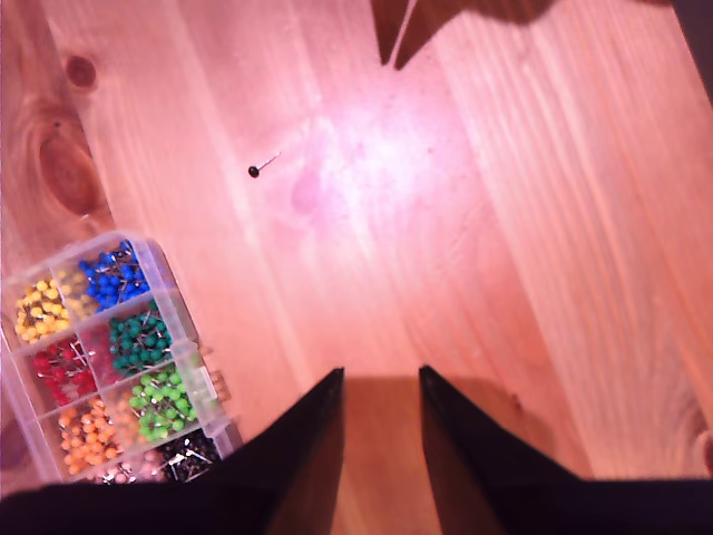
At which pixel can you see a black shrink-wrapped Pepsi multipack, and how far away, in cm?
I don't see any black shrink-wrapped Pepsi multipack in this image.

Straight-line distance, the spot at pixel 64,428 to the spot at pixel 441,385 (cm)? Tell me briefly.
The spot at pixel 64,428 and the spot at pixel 441,385 are 15.2 cm apart.

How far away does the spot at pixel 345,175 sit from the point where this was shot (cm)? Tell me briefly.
The spot at pixel 345,175 lies at roughly 19.2 cm from the camera.

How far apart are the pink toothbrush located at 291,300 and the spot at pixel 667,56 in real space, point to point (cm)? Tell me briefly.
I can't answer that: there isn't a pink toothbrush in the photo.

